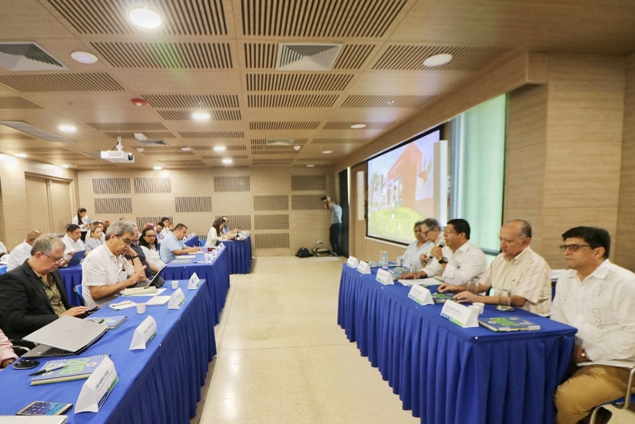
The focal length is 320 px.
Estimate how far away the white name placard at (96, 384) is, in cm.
120.7
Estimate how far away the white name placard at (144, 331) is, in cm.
172.0
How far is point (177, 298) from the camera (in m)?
2.45
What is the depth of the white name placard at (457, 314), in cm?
189.0
